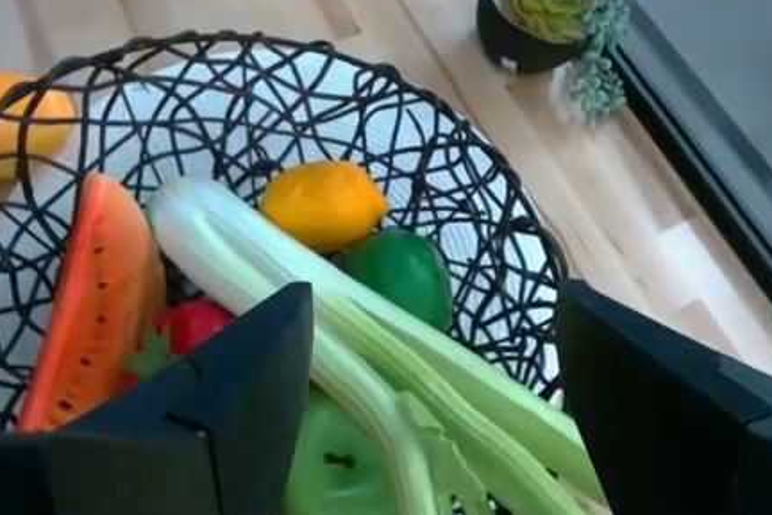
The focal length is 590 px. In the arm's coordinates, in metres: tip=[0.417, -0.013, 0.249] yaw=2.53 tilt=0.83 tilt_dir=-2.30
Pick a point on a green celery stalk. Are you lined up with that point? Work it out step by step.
Green celery stalk: pixel (413, 371)
Going straight down, the gripper lands at: (369, 423)
Offset right in the image ≈ 0.018 m
Offset up in the image ≈ 0.021 m
Image right, in the arm's axes = (cos(yaw), sin(yaw)) = (cos(2.53), sin(2.53)) = (-0.819, 0.574)
Image up, in the arm's axes = (-sin(yaw), cos(yaw)) = (-0.574, -0.819)
Move = offset right × image right + offset up × image up = 0.018 × (-0.819, 0.574) + 0.021 × (-0.574, -0.819) = (-0.027, -0.007) m
New position = tip + move = (0.417, -0.013) + (-0.027, -0.007) = (0.390, -0.020) m
Length of the move = √((-0.027)² + (-0.007)²) = 0.028 m
Lined up (within 0.02 m)? 0.028 ≥ 0.02, so no
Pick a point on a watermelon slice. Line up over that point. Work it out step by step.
Watermelon slice: pixel (92, 317)
Going straight down, the gripper lands at: (369, 423)
Offset right in the image ≈ -0.129 m
Offset up in the image ≈ 0.049 m
Image right, in the arm's axes = (cos(yaw), sin(yaw)) = (cos(2.53), sin(2.53)) = (-0.819, 0.574)
Image up, in the arm's axes = (-sin(yaw), cos(yaw)) = (-0.574, -0.819)
Move = offset right × image right + offset up × image up = -0.129 × (-0.819, 0.574) + 0.049 × (-0.574, -0.819) = (0.078, -0.114) m
New position = tip + move = (0.417, -0.013) + (0.078, -0.114) = (0.495, -0.127) m
Length of the move = √(0.078² + (-0.114)²) = 0.138 m
Already lined up (within 0.02 m)? 0.138 ≥ 0.02, so no
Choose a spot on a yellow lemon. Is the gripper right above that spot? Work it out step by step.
Yellow lemon: pixel (324, 202)
Going straight down, the gripper lands at: (369, 423)
Offset right in the image ≈ -0.024 m
Offset up in the image ≈ 0.126 m
Image right, in the arm's axes = (cos(yaw), sin(yaw)) = (cos(2.53), sin(2.53)) = (-0.819, 0.574)
Image up, in the arm's axes = (-sin(yaw), cos(yaw)) = (-0.574, -0.819)
Move = offset right × image right + offset up × image up = -0.024 × (-0.819, 0.574) + 0.126 × (-0.574, -0.819) = (-0.053, -0.117) m
New position = tip + move = (0.417, -0.013) + (-0.053, -0.117) = (0.364, -0.130) m
Length of the move = √((-0.053)² + (-0.117)²) = 0.128 m
Lined up (within 0.02 m)? 0.128 ≥ 0.02, so no
